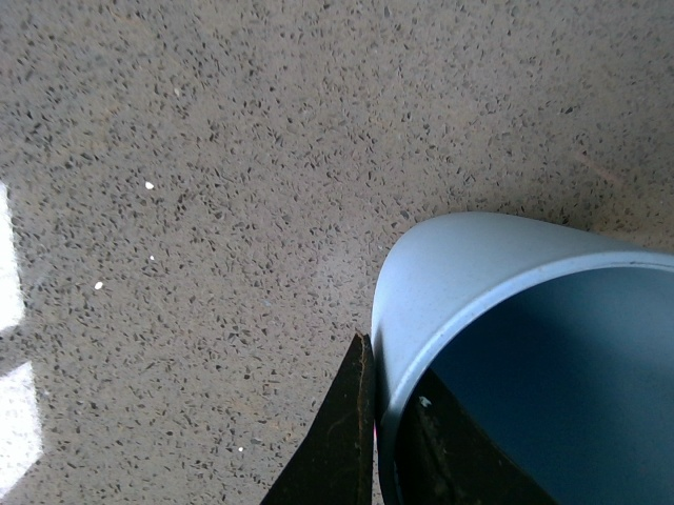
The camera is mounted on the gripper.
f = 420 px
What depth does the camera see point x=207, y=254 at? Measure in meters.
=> Relative to the camera, point x=207, y=254 sits at a depth of 0.176 m.
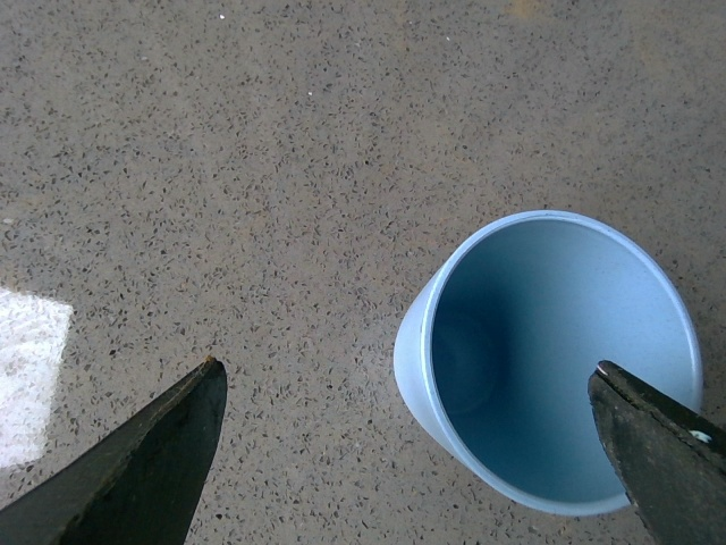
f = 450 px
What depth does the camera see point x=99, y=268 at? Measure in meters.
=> Relative to the camera, point x=99, y=268 sits at a depth of 0.212 m.
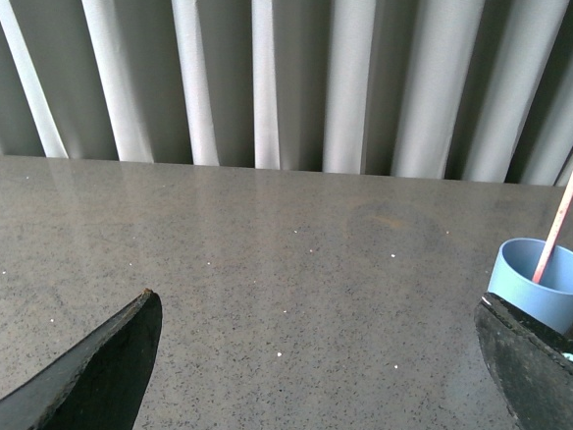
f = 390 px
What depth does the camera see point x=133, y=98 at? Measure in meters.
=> Relative to the camera, point x=133, y=98 sits at a depth of 0.684 m.
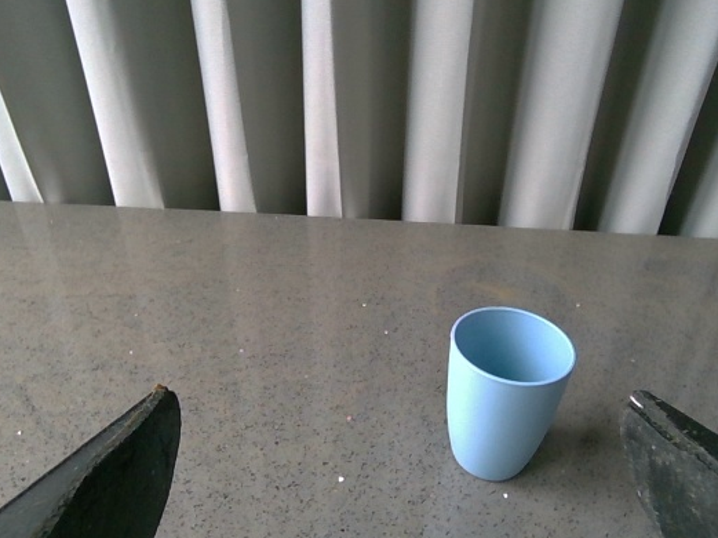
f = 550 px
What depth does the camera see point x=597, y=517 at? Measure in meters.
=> Relative to the camera, point x=597, y=517 sits at a depth of 0.356 m.
